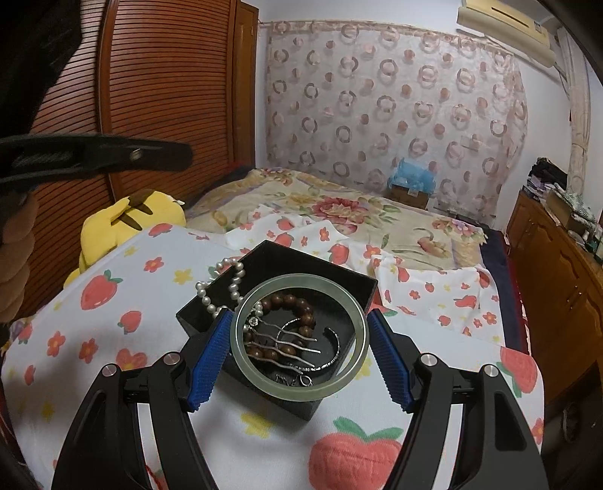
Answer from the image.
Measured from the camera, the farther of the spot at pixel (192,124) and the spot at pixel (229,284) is the spot at pixel (192,124).
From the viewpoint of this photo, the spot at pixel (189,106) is 32.1 in away.
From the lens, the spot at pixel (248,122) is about 74.6 in away.
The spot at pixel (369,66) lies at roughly 52.2 in from the camera.
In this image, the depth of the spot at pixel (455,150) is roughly 54.9 in.
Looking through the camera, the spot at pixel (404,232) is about 37.7 in away.
